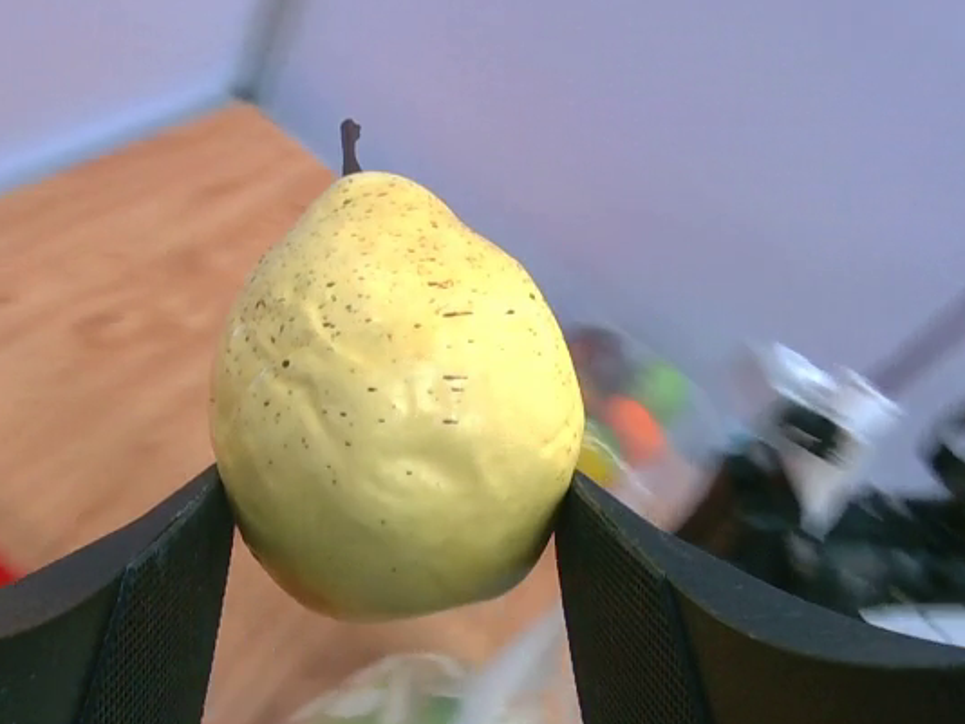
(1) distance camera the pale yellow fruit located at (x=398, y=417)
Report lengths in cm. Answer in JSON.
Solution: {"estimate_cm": 11}
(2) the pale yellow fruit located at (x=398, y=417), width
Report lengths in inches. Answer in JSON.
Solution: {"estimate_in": 3}
